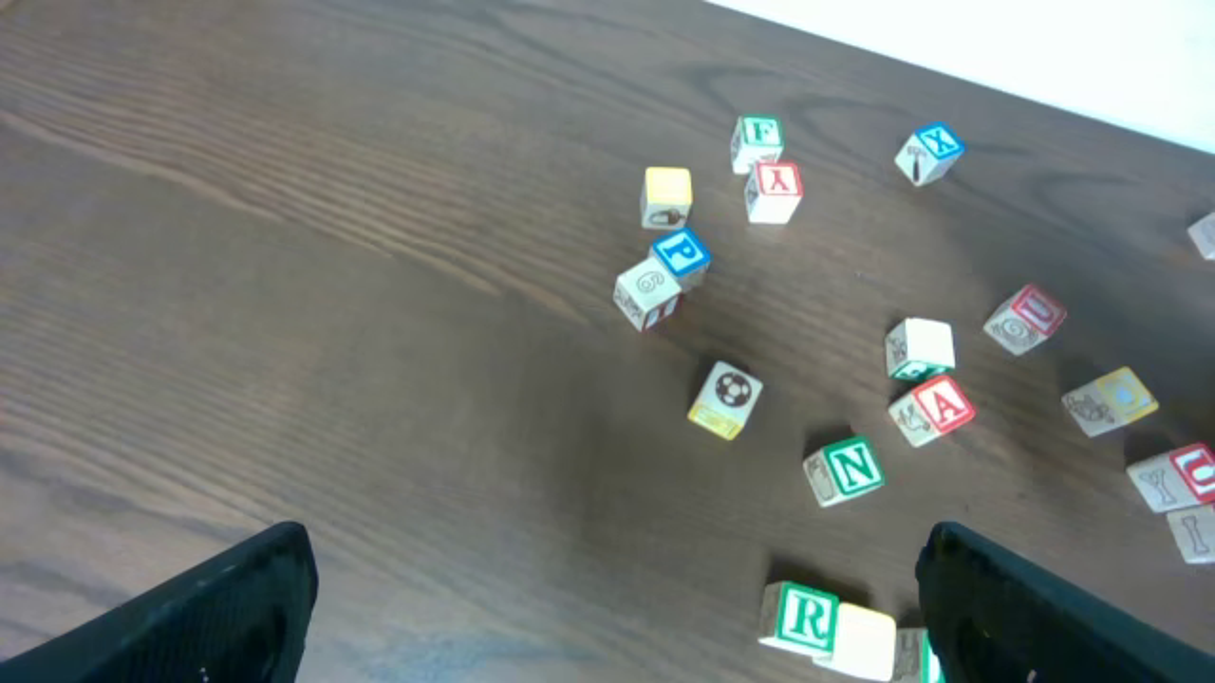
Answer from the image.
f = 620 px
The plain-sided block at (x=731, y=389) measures 0.029 metres across.
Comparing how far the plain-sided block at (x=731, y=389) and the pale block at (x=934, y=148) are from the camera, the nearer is the plain-sided block.
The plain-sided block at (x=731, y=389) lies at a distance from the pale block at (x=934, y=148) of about 0.262 metres.
